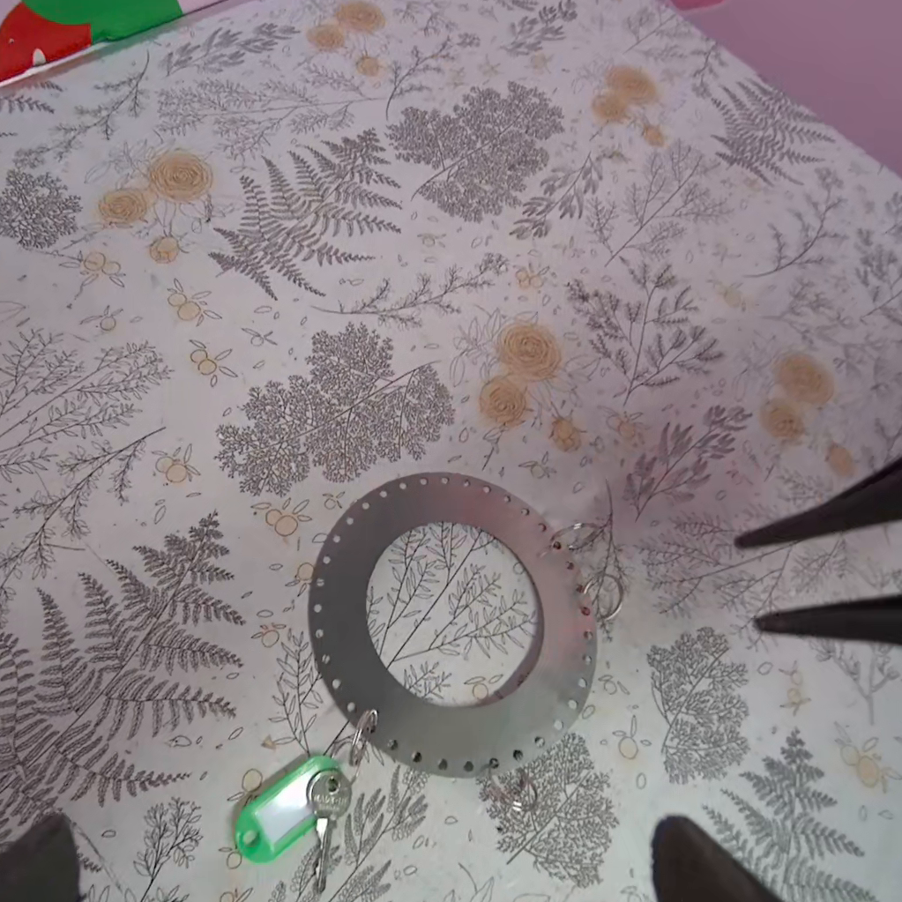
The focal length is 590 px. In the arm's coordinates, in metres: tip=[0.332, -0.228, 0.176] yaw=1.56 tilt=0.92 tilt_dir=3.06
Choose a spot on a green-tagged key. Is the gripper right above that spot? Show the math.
Green-tagged key: at (273, 820)
Where the gripper would land: (321, 832)
Gap right in the picture ~ -0.019 m
Gap up in the picture ~ 0.004 m
Picture right, in the arm's axes = (cos(yaw), sin(yaw)) = (cos(1.56), sin(1.56)) = (0.011, 1.000)
Picture up, in the arm's axes = (-sin(yaw), cos(yaw)) = (-1.000, 0.011)
Move = gap right * picture right + gap up * picture up = -0.019 * (0.011, 1.000) + 0.004 * (-1.000, 0.011) = (-0.004, -0.019) m
Goal = tip + move = (0.332, -0.228) + (-0.004, -0.019) = (0.328, -0.247) m
Distance to move = sqrt((-0.004)**2 + (-0.019)**2) = 0.019 m
Lined up (within 0.02 m)? 0.019 < 0.02, so yes
